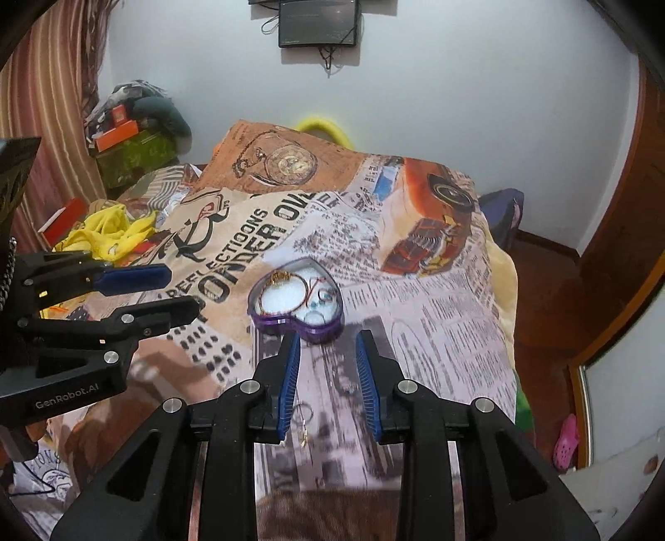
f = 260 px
Would you say the heart box near 296,306 sits under 0.16 m away from the camera? No.
At what distance from the camera does the spot at pixel 422,107 appear in m? 1.042 m.
Tell me how far into the scene the spot at pixel 111,208 sits, measured from the camera. Answer in m. About 0.532 m from the camera.
Depth estimate for the spot at pixel 416,142, please. Answer in m. About 1.193 m.
